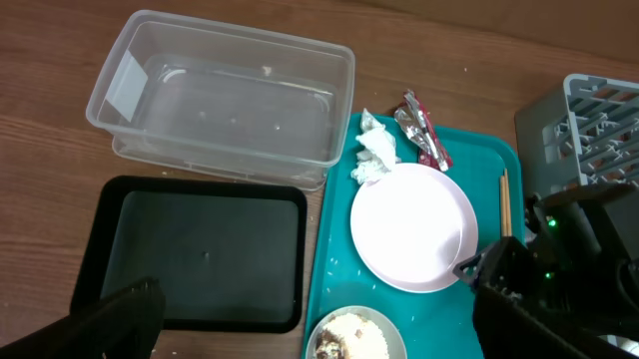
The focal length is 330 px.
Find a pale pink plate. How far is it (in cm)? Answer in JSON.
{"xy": [413, 220], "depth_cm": 48.1}
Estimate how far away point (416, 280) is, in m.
0.452
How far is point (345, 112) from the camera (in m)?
0.416
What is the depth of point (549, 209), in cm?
27.4
